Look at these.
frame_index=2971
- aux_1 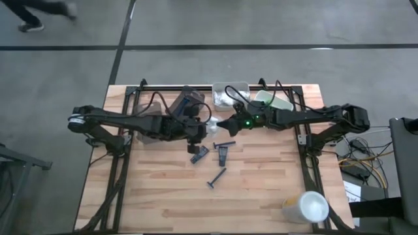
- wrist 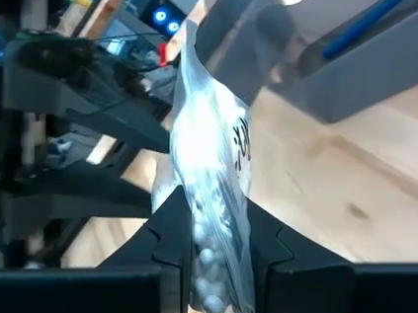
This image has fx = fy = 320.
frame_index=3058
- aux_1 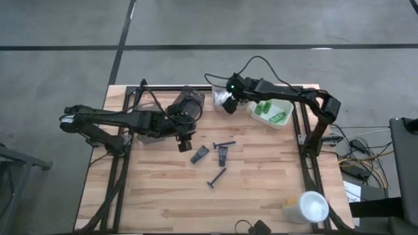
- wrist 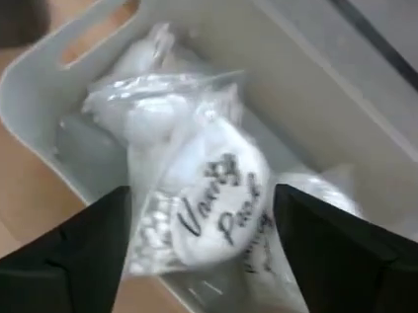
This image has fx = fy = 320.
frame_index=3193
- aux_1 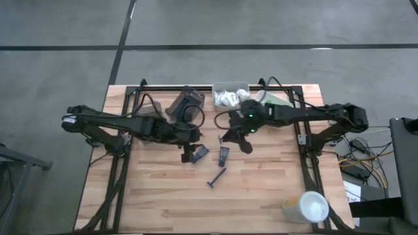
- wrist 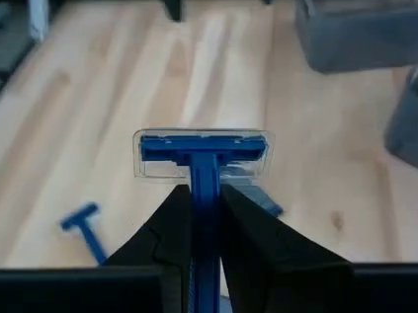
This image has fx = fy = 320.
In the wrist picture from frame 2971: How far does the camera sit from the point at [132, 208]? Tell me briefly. 6.2 in or so.
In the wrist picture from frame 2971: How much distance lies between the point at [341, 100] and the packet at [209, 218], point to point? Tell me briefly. The distance is about 10.2 in.
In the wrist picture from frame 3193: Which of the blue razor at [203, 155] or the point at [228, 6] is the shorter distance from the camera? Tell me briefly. the blue razor at [203, 155]
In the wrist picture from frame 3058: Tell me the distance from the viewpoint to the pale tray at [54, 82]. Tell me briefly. The pale tray at [54, 82] sits about 6.3 in away.
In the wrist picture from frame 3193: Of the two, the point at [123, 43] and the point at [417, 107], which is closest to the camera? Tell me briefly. The point at [417, 107] is in front.
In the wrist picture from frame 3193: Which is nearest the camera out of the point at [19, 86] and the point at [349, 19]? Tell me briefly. The point at [349, 19].
